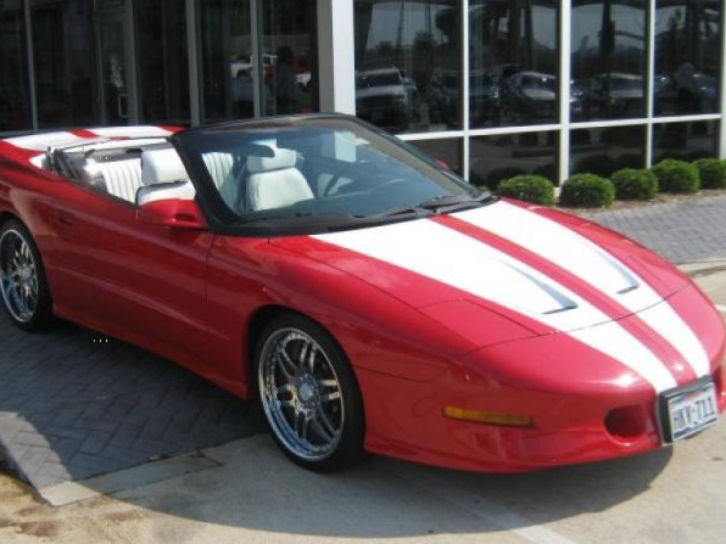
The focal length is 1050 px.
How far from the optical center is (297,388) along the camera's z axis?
15.0 feet

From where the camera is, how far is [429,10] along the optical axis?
11.4 m

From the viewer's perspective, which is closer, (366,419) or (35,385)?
(366,419)

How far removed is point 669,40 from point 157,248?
1038cm

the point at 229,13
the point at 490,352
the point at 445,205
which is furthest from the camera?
the point at 229,13

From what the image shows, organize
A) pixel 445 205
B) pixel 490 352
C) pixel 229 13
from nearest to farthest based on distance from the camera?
1. pixel 490 352
2. pixel 445 205
3. pixel 229 13

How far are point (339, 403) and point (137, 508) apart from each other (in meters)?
0.93

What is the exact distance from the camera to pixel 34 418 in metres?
5.13

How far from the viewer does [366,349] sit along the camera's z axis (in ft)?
13.6

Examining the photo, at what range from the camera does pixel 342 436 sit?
14.2 ft

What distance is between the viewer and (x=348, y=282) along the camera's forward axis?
434cm

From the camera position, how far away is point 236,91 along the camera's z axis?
12177 mm

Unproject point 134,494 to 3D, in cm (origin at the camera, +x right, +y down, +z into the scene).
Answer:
(-96, 94, 439)

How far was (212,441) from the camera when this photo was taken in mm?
4959

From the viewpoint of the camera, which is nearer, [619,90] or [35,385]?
[35,385]

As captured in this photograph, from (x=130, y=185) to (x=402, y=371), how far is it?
306cm

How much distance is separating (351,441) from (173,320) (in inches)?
53.4

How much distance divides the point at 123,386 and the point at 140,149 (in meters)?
1.81

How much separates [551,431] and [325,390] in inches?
39.5

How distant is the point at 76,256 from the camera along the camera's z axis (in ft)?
19.5

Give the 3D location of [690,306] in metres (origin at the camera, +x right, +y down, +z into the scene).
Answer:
(1.47, 0.15, 4.73)

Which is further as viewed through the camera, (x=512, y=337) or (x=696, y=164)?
(x=696, y=164)

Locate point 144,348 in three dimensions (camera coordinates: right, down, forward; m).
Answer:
(-1.19, 0.42, 5.64)
